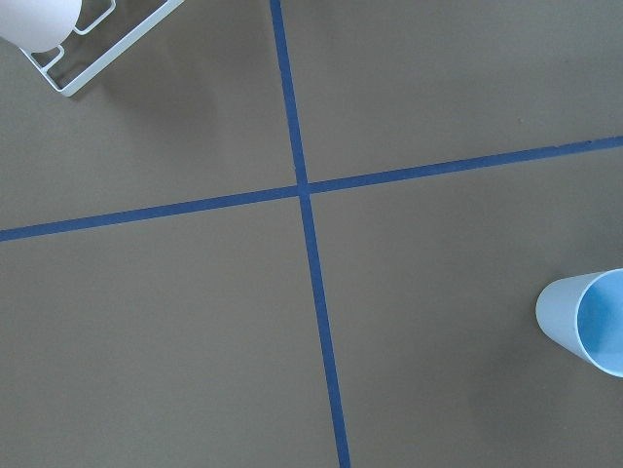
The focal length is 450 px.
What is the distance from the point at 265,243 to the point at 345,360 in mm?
127

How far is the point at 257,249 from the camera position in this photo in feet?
1.349

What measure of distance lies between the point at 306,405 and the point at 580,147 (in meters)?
0.340

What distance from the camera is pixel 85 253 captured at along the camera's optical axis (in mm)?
414

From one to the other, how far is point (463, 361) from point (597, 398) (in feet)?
0.405

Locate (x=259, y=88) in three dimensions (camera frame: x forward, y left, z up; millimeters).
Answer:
(417, 48, 136)

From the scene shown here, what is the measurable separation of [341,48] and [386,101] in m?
0.065

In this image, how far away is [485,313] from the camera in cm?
40.6

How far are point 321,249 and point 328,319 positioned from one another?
63 millimetres

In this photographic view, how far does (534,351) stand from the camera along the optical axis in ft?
1.327

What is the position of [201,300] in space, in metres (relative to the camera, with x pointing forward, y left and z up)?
(0.410, 0.100, -0.058)

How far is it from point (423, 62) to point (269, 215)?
20.0cm

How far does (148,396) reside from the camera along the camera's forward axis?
0.408 metres

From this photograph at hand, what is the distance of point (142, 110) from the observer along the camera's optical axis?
1.372 ft

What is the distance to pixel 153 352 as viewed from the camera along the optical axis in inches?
16.10

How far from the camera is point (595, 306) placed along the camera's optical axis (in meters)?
0.392

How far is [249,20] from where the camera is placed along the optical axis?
420 millimetres

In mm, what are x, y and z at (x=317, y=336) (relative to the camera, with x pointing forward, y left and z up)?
(407, -5, -90)
